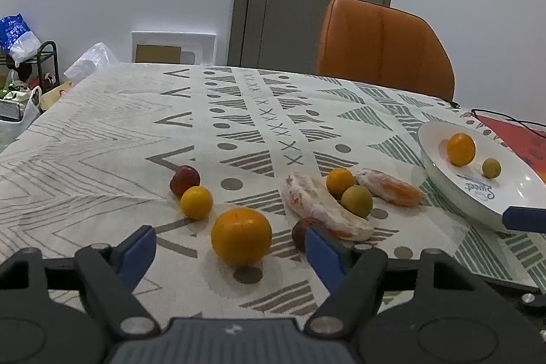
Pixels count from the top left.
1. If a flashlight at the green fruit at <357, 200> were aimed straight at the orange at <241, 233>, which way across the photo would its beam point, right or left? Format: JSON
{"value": "left"}
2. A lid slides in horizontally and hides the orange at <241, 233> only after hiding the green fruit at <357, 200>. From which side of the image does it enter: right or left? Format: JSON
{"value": "right"}
